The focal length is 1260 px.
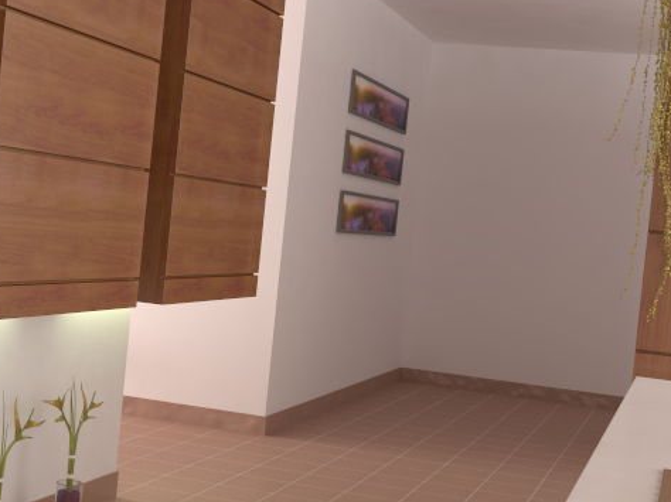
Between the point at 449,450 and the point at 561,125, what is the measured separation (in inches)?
128

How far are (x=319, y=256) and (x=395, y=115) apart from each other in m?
1.67

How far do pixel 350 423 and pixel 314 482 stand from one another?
169cm

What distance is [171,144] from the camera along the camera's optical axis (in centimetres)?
411

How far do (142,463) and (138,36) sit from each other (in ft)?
7.60

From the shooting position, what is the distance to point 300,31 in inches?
250

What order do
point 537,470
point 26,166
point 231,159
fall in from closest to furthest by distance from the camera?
point 26,166, point 231,159, point 537,470

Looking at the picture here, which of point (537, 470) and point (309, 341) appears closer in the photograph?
point (537, 470)

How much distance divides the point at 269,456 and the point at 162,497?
1.10 metres

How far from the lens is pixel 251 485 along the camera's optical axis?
5.20 metres

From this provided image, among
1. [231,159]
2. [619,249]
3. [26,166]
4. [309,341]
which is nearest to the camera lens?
[26,166]

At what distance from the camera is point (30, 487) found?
4.15 m

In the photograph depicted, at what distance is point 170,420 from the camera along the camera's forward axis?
6.53 meters

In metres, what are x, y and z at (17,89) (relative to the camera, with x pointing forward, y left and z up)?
(3.13, 0.79, 0.40)

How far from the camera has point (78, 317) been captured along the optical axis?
14.3 feet

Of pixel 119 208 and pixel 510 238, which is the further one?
pixel 510 238

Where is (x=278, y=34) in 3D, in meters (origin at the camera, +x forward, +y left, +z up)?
(4.91, 0.22, 0.85)

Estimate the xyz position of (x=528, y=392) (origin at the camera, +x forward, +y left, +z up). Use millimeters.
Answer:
(9002, -1382, -1014)

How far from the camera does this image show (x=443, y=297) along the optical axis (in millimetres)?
9187

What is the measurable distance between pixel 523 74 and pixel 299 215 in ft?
10.1

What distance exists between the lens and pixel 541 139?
29.5ft

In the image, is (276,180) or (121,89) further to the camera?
(276,180)

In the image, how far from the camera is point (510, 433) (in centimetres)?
730
